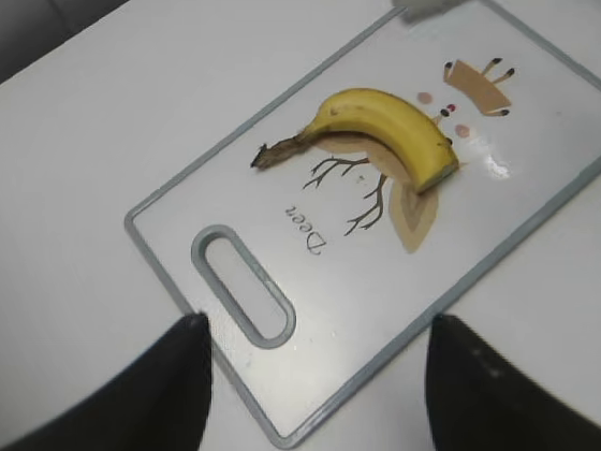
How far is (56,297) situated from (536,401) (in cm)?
42.0

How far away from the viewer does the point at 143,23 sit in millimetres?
515

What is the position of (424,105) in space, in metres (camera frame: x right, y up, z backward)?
(0.102, 0.099, -0.431)

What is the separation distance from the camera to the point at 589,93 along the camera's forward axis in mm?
417

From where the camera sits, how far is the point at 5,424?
0.403 metres

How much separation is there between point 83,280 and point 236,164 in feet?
0.509

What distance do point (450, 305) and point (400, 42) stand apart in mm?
231

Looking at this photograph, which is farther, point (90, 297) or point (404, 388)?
point (90, 297)

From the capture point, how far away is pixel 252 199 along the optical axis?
1.404 feet

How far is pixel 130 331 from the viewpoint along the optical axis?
41.2cm

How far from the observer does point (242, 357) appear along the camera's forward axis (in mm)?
388

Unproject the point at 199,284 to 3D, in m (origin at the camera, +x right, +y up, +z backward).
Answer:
(-0.079, -0.045, -0.412)

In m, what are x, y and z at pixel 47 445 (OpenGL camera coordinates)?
(-0.033, -0.029, -0.071)

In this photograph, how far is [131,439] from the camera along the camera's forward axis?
0.081m

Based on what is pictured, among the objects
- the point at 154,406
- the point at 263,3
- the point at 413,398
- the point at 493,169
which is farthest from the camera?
the point at 263,3

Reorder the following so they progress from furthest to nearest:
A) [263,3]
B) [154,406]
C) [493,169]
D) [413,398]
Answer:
[263,3]
[493,169]
[413,398]
[154,406]

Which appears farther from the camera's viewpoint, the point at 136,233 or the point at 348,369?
the point at 136,233

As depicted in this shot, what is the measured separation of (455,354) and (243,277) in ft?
1.035

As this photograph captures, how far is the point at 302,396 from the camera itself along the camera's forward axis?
1.221 feet

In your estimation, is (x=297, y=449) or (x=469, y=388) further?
(x=297, y=449)

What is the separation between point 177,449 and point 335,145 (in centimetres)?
34.9

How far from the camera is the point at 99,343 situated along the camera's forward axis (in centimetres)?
41.3

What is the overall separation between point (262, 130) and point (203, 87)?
78mm
